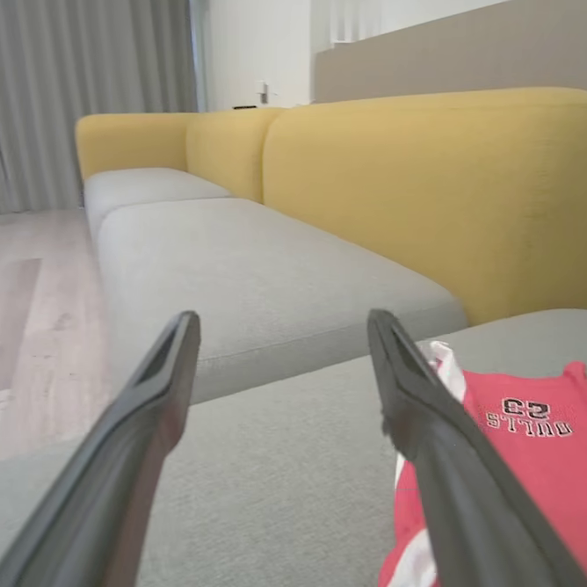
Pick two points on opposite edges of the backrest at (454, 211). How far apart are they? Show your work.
Actual size ~ 42.5 cm
Endpoints: (447, 93), (461, 301)
Size in the image = sqrt((461 - 447)**2 + (301 - 93)**2) = 208 px
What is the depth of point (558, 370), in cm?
44.3
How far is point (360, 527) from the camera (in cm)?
26.6
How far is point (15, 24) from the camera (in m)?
2.767
